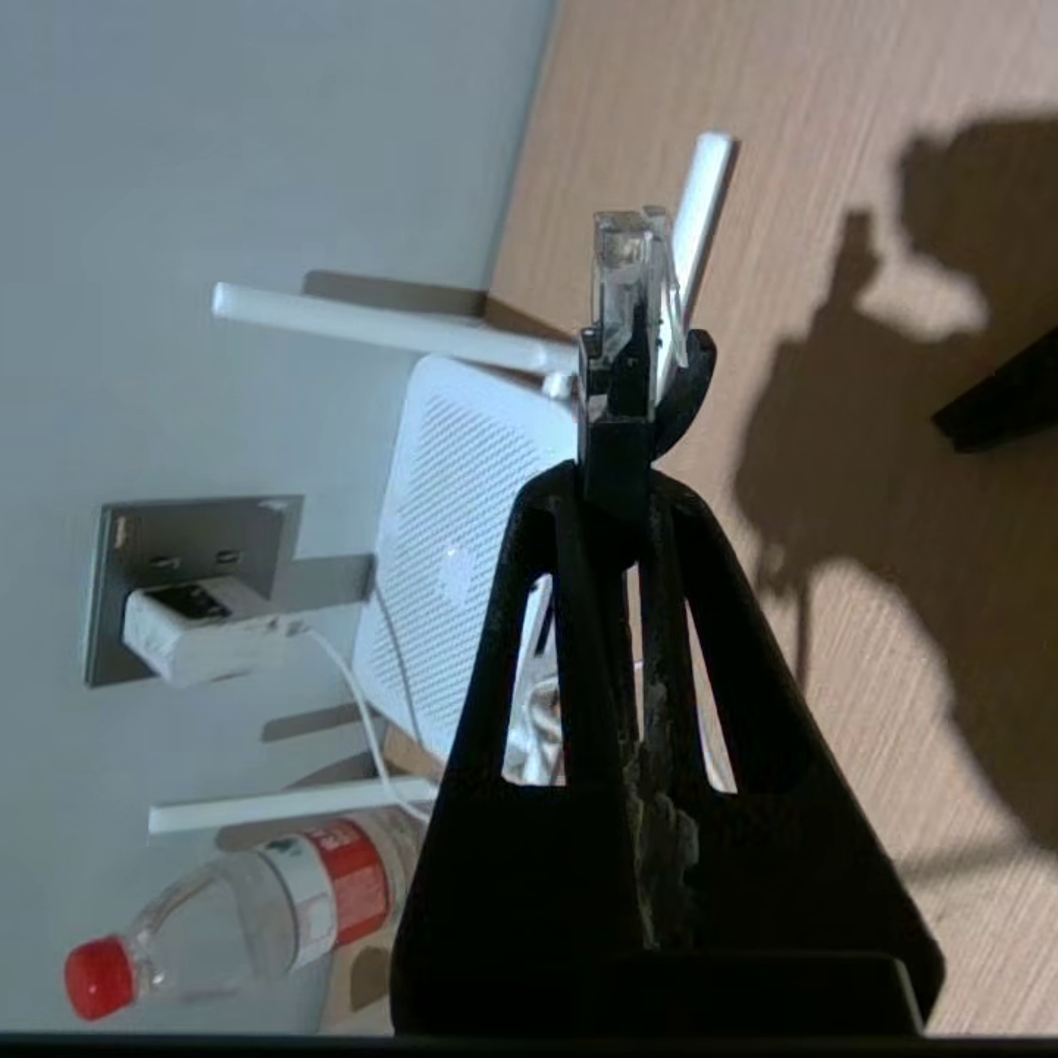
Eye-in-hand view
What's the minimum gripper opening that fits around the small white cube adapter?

4.8 centimetres

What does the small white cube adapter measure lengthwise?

7.2 centimetres

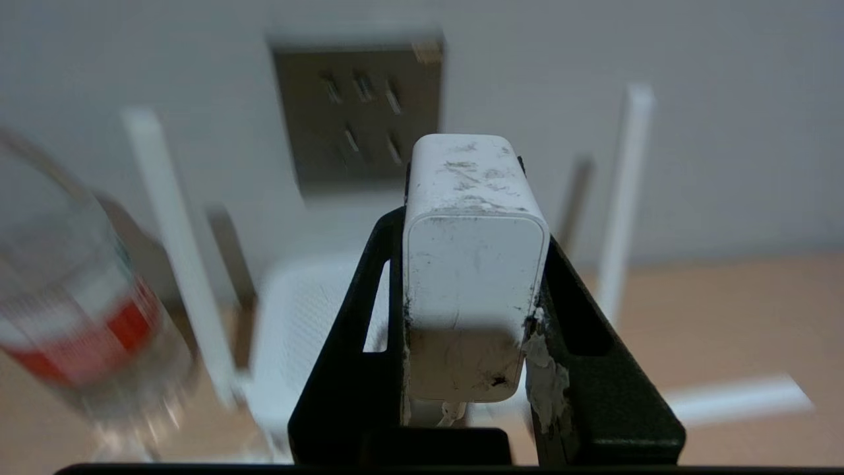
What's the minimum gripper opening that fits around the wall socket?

8.7 centimetres

